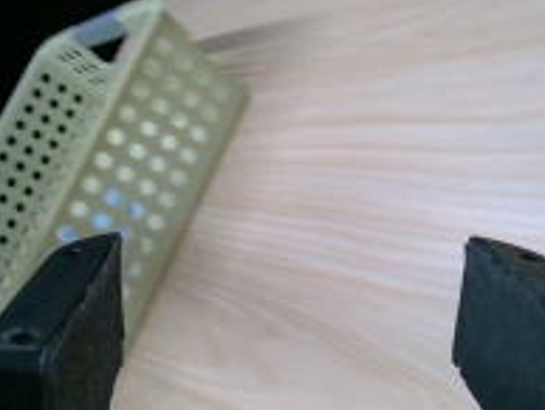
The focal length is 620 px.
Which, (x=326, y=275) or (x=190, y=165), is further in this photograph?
(x=190, y=165)

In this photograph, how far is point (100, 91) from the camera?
52.0 centimetres

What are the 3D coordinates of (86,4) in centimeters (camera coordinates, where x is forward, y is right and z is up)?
(105.6, -32.4, 34.7)

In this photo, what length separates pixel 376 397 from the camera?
229 millimetres

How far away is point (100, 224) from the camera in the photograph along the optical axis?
335 mm

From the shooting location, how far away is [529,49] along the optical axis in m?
0.26

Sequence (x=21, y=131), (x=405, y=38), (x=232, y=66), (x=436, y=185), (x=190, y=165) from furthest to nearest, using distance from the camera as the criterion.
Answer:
(x=21, y=131) > (x=232, y=66) > (x=190, y=165) > (x=405, y=38) > (x=436, y=185)

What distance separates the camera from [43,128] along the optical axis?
0.50 meters

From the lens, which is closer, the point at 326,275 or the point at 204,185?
the point at 326,275

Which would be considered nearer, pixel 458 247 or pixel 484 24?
pixel 458 247

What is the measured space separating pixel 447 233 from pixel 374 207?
0.04 meters

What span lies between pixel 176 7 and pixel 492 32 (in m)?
0.37

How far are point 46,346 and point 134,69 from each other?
0.963ft

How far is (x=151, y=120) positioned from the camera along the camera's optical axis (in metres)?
0.35

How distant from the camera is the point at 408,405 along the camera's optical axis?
0.719 feet

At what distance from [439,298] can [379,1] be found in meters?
0.19

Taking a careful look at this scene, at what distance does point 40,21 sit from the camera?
3.349 feet

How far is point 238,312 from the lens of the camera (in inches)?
12.06

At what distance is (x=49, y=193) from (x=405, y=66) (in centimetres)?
32.9

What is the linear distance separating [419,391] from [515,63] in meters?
0.14

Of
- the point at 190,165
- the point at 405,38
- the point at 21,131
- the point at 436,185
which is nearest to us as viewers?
the point at 436,185

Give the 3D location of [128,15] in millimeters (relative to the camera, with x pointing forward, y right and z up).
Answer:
(382, -90, 118)

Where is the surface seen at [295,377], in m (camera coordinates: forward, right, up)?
(0.261, 0.009, -0.074)
